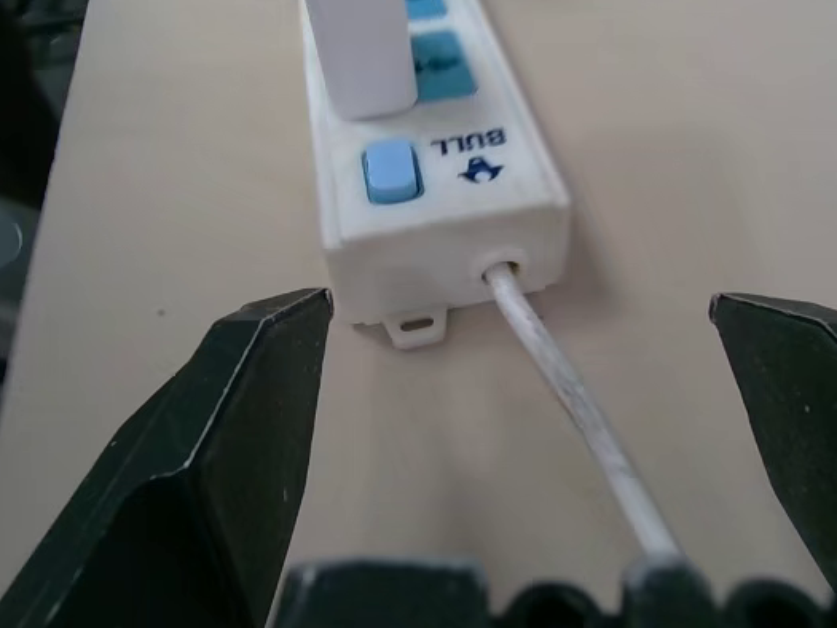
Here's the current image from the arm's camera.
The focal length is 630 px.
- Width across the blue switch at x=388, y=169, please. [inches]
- Maybe 0.5in.
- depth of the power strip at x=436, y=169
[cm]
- The camera is 14.2cm from the power strip at x=436, y=169.
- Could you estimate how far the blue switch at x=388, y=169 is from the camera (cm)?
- About 13.8cm.
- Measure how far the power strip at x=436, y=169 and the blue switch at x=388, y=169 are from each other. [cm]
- Around 1.1cm, point to point.
